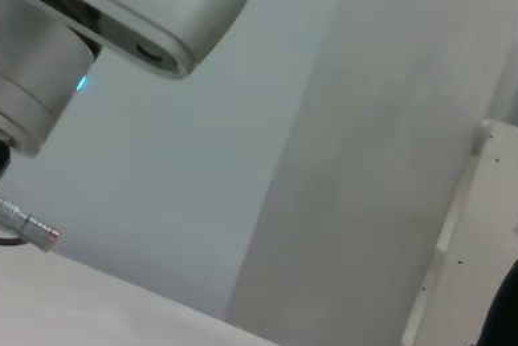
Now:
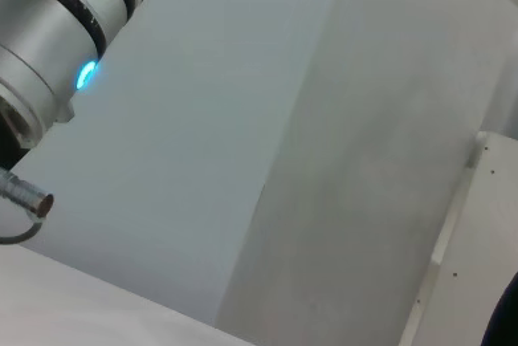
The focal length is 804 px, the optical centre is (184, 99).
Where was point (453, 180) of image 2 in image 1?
[457, 169]
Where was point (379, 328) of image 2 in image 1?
[384, 317]
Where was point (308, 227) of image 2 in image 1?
[312, 217]
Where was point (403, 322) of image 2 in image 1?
[408, 311]
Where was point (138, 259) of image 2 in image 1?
[143, 254]
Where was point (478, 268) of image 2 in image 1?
[483, 256]
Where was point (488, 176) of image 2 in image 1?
[492, 165]
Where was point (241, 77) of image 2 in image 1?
[244, 70]
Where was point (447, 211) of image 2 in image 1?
[451, 200]
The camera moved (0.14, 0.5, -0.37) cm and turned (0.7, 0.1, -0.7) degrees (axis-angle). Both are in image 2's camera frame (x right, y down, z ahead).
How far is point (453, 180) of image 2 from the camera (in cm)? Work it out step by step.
Same point in image 1: (457, 169)
Lens distortion: small
Without the rotation = (457, 169) rotated by (-0.7, -0.1, 0.7) degrees = (455, 182)
Parallax in x = 455 - 453 = 2 px, too small to triangulate
Depth by eye ≈ 186.0 cm
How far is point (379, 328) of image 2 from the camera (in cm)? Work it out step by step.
Same point in image 1: (384, 317)
Lens distortion: small
Without the rotation = (384, 317) rotated by (-0.7, -0.1, 0.7) degrees = (380, 330)
Parallax in y = 330 - 328 = 2 px, too small to triangulate
Depth by eye ≈ 188.8 cm
